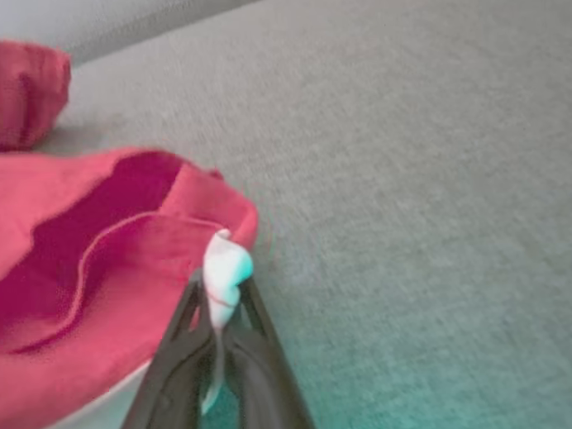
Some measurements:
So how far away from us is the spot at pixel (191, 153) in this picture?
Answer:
Somewhere near 17.2 centimeters.
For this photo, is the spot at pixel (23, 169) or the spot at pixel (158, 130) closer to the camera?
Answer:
Should be the spot at pixel (23, 169).
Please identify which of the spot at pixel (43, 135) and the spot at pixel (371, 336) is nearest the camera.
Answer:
Should be the spot at pixel (371, 336).
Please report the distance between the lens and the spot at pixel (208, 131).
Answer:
That's 18.1 centimeters.
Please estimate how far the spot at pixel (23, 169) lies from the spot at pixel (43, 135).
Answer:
Roughly 9.6 centimeters.
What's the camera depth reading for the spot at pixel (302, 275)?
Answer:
Roughly 12.6 centimeters from the viewpoint.
